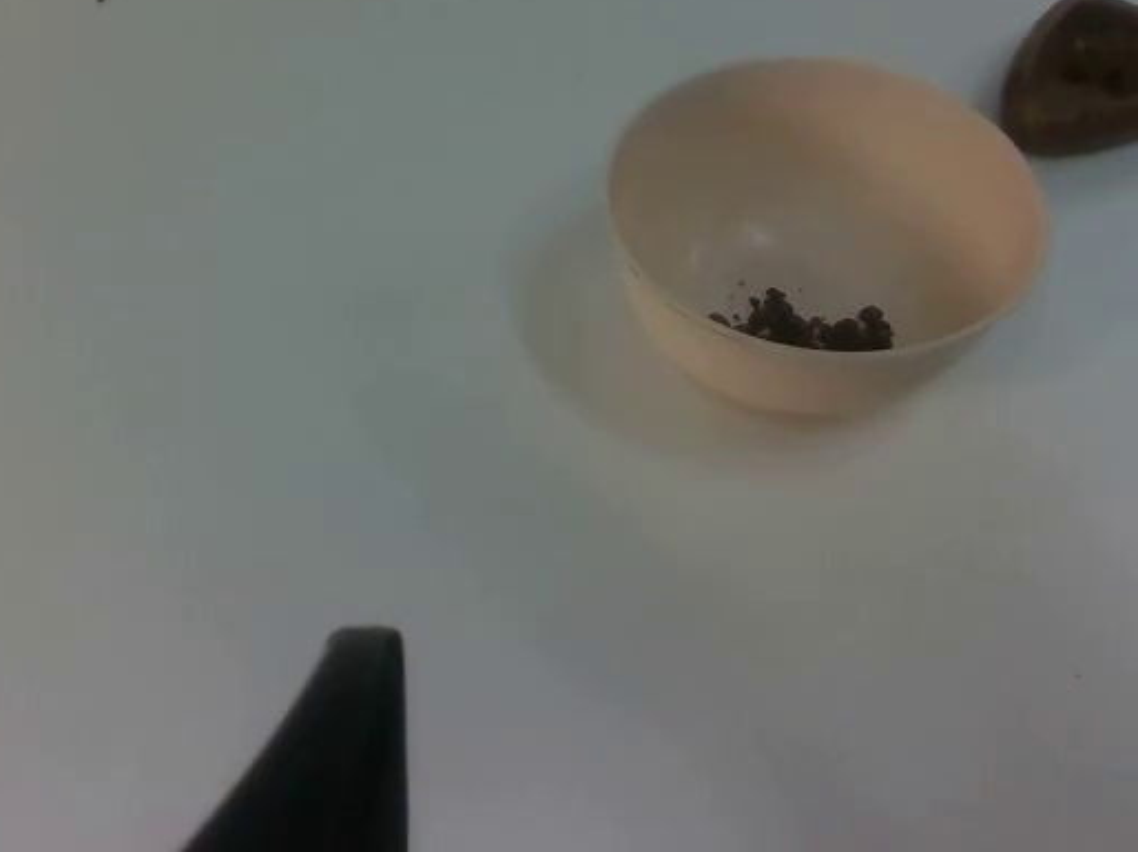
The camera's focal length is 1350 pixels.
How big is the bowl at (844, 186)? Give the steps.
Physical span ~ 14.1 cm
Opposite edges: (616, 236), (1046, 236)
Span in pixels = 1046 - 616 = 430 px
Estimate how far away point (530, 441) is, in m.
0.483
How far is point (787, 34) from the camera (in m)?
0.629
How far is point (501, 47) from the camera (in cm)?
62.7
